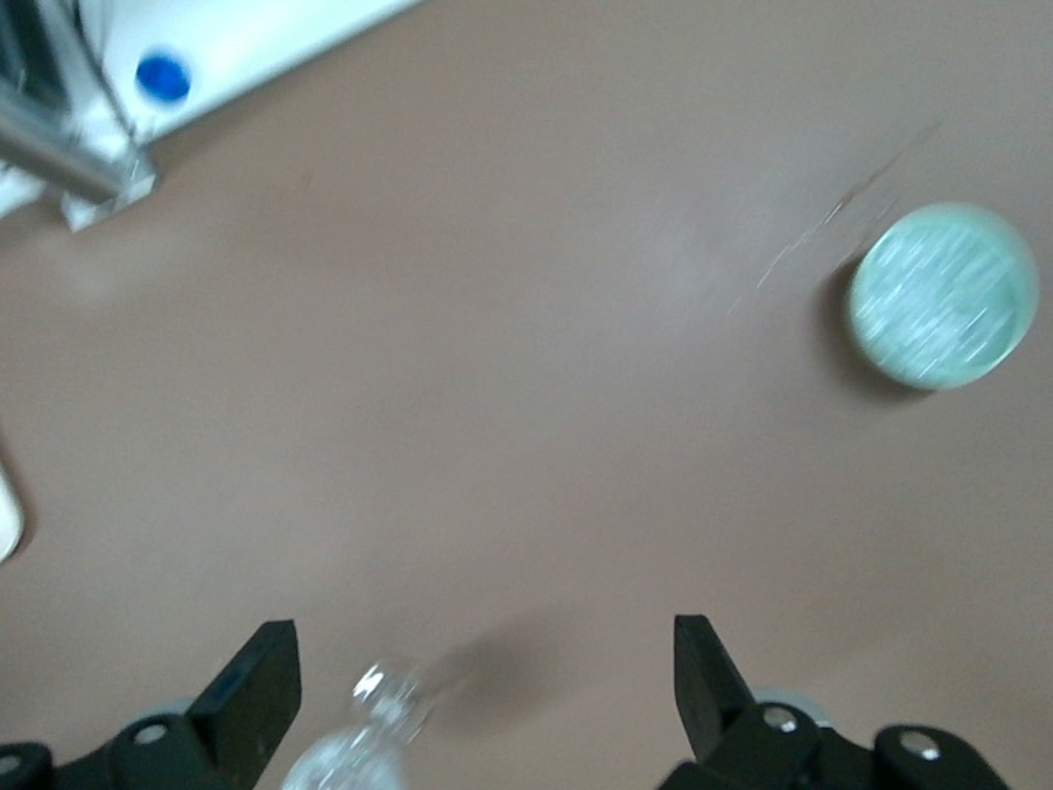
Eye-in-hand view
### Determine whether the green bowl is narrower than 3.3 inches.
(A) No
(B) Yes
A

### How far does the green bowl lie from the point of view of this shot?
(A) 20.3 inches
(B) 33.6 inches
A

